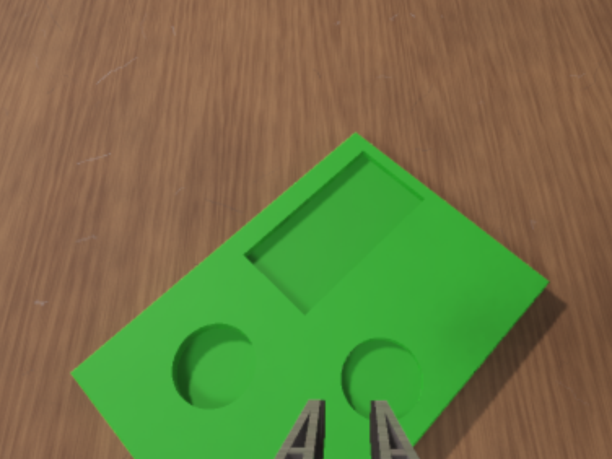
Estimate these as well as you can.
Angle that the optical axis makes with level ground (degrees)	63°
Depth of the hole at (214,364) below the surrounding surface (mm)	7 mm
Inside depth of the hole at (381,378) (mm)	4 mm
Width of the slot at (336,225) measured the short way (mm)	36 mm
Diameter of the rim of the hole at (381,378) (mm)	30 mm
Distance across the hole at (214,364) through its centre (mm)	31 mm
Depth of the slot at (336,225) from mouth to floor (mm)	4 mm
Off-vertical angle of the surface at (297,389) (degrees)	90°
